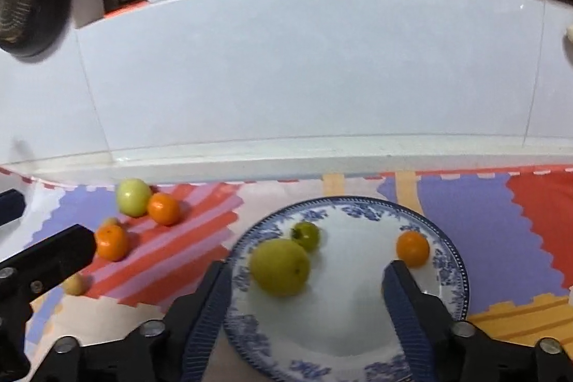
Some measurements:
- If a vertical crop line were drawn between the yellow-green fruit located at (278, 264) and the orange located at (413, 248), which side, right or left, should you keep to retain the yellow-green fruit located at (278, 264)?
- Left
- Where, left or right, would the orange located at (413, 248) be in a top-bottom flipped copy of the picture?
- Right
